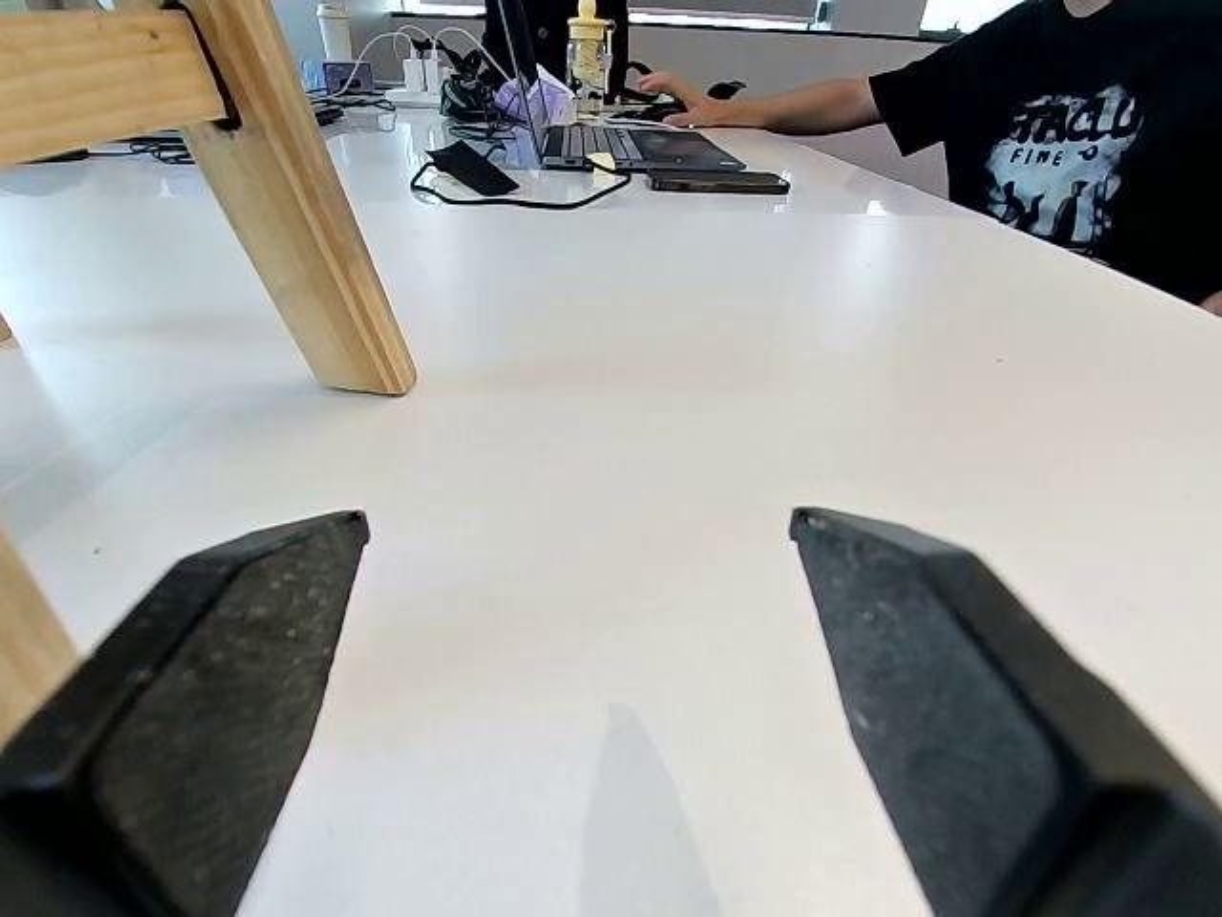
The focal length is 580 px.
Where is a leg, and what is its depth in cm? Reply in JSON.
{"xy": [270, 170], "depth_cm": 18.5}
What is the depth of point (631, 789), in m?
0.12
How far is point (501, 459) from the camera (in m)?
0.20
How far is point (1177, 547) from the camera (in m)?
0.18
